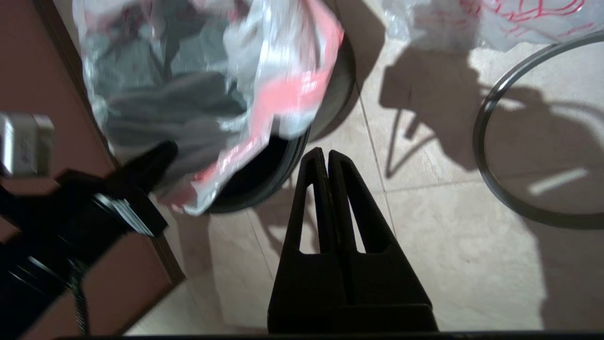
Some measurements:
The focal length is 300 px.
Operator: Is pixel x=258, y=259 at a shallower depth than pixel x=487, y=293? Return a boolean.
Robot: false
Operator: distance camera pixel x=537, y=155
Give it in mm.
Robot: about 416 mm
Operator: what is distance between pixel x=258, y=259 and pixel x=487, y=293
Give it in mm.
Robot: about 464 mm
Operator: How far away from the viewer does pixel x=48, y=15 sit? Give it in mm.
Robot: about 667 mm
